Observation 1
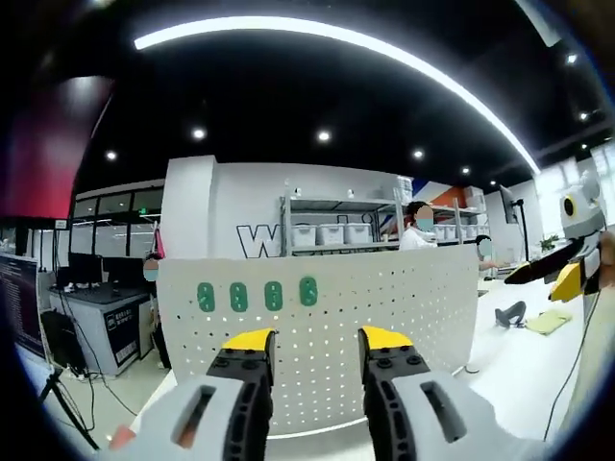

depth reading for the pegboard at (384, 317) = 0.33 m.
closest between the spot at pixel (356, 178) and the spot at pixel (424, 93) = The spot at pixel (424, 93).
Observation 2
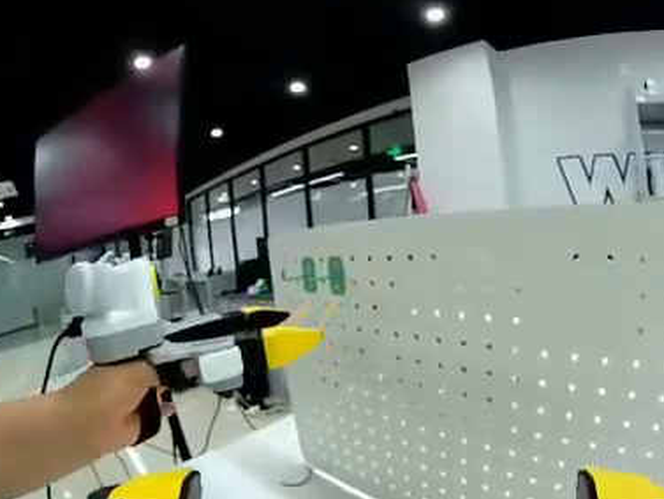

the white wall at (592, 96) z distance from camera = 2.03 m.
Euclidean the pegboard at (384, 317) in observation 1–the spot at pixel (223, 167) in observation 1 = 3.00 m.
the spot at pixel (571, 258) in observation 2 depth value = 0.23 m.
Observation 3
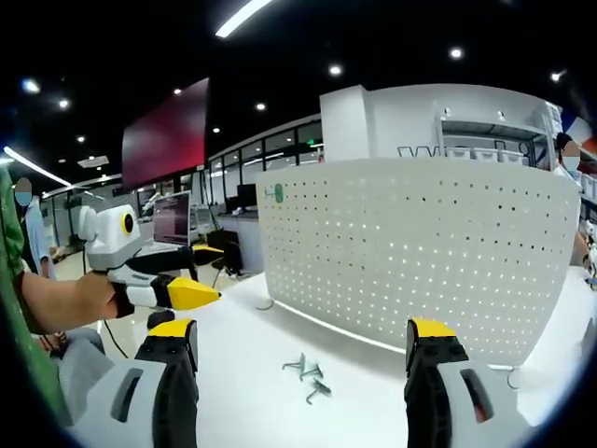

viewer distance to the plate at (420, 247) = 0.27 m.
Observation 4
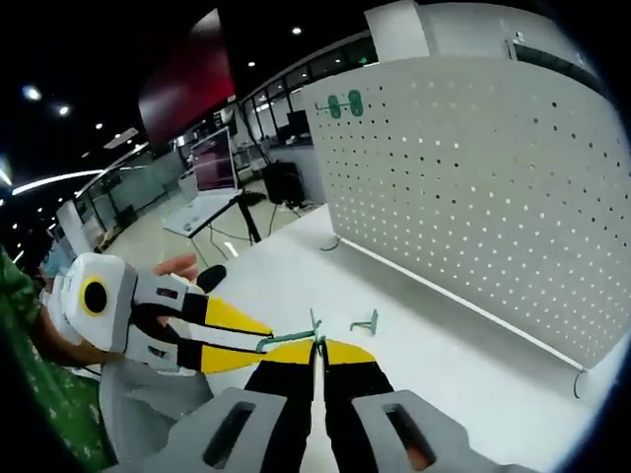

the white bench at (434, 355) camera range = 0.24 m.
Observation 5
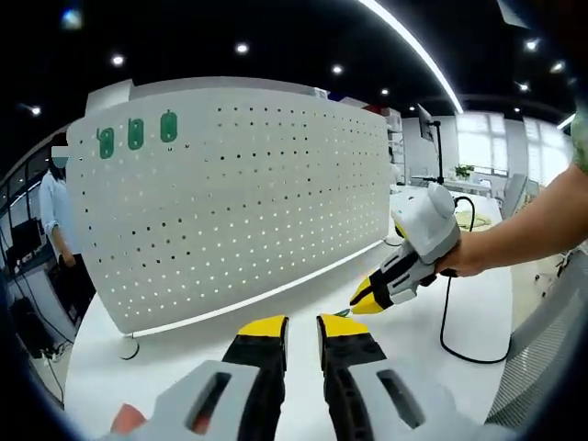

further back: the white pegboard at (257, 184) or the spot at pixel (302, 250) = The spot at pixel (302, 250).
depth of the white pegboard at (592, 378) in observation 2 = 0.22 m.
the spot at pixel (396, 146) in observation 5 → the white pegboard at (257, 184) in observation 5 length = 4.70 m.
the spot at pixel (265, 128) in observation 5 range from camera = 0.28 m.
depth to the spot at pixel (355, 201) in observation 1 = 2.52 m.
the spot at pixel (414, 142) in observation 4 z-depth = 0.24 m.
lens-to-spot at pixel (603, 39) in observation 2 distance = 1.89 m.
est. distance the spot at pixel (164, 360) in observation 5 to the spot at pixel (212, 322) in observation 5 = 0.12 m.
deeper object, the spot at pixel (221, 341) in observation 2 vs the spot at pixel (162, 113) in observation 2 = The spot at pixel (162, 113) in observation 2.
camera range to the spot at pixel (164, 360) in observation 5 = 0.18 m.
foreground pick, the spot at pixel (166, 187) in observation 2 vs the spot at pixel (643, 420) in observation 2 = The spot at pixel (643, 420) in observation 2.
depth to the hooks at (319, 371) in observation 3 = 0.30 m.
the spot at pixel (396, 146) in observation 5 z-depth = 3.94 m.
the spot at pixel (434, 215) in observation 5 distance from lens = 0.17 m.
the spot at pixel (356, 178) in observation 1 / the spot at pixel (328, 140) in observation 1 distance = 0.80 m.
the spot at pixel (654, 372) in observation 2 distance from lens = 0.18 m.
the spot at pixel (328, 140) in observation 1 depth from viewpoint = 2.86 m.
